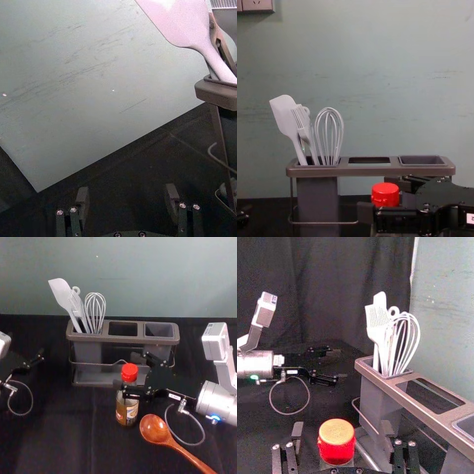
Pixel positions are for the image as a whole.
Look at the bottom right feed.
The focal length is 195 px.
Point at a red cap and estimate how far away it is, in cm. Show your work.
Position in the image: (337, 442)
Edges: (317, 442), (355, 442)
Apparent size = 355 − 317 = 38 px
Physical size ≈ 3.1 cm
Depth = focal length × physical size / apparent size = 195 × 3.1 / 38 = 15.9 cm
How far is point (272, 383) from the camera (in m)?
0.543
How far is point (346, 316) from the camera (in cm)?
88.8
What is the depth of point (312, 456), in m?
0.330
